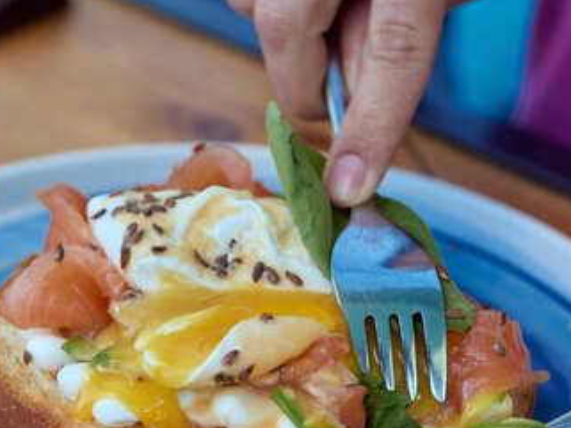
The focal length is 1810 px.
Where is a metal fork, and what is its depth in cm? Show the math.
Position in the image: (386, 283)
Edge pixels: (329, 59), (440, 400)
Span in pixels = √((440 - 329)² + (400 - 59)²) = 359 px
Actual span ≈ 8.3 cm
Depth = focal length · actual span / span in pixels = 1810 · 8.3 / 359 = 41.8 cm
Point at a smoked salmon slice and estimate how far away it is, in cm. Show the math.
Position in the image: (64, 274)
Edge pixels: (56, 329), (77, 190)
Span in pixels = √((77 - 56)² + (329 - 190)²) = 141 px
Actual span ≈ 3.3 cm
Depth = focal length · actual span / span in pixels = 1810 · 3.3 / 141 = 42.4 cm
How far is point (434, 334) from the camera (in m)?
0.410
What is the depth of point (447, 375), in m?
0.407
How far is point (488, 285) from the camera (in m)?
0.479
